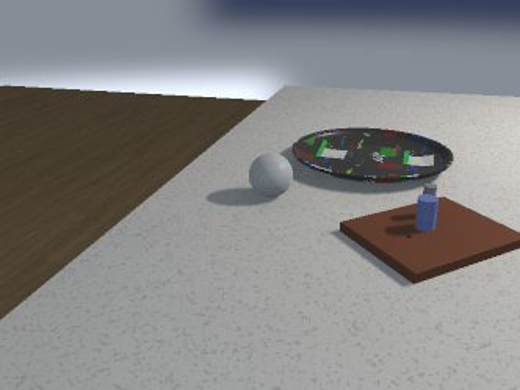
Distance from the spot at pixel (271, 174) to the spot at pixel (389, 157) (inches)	7.5
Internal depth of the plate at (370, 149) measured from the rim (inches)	0.6
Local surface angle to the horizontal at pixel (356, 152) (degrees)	0
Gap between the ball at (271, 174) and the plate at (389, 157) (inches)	1.5
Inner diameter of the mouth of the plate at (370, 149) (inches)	6.9
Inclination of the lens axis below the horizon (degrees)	23
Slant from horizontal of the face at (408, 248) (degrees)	0
